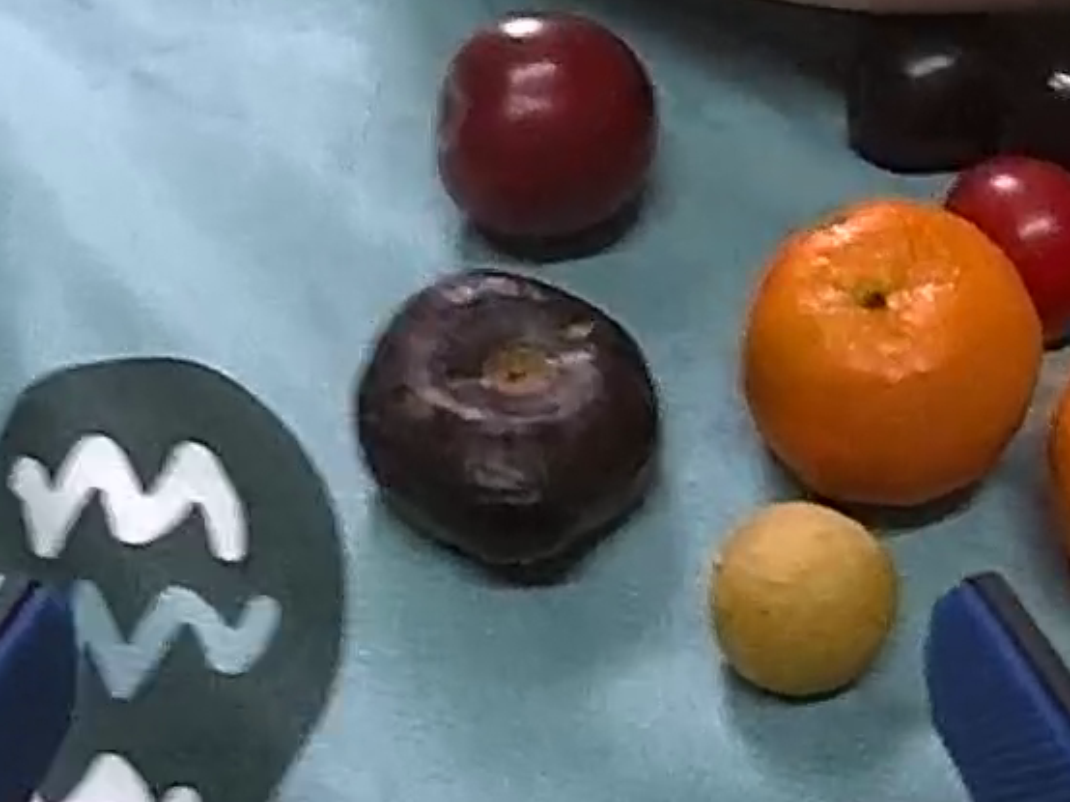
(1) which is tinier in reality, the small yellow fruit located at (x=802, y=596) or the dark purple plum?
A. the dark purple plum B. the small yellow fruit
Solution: B
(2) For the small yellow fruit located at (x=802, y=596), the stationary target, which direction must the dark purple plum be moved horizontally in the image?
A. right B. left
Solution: A
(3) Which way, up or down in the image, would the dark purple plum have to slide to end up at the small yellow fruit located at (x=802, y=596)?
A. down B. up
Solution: A
